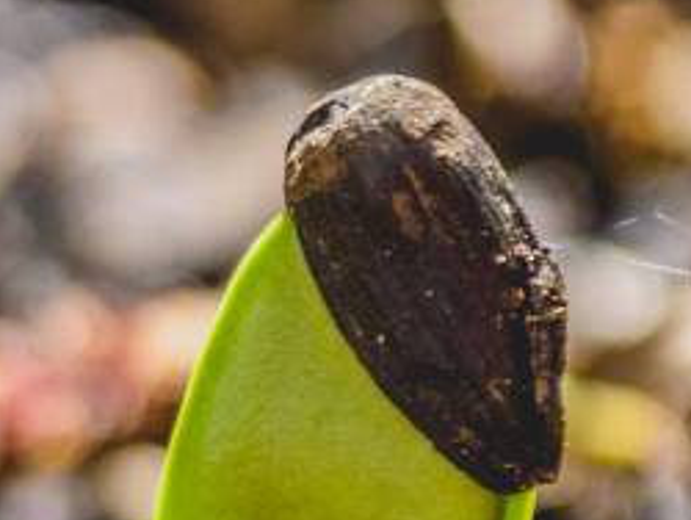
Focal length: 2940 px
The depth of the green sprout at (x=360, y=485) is 8 centimetres.
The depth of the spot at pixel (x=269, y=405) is 8 centimetres.
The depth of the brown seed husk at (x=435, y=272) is 8 centimetres.
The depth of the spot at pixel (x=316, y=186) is 8 centimetres.
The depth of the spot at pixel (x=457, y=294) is 8 centimetres.
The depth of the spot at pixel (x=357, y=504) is 8 centimetres.
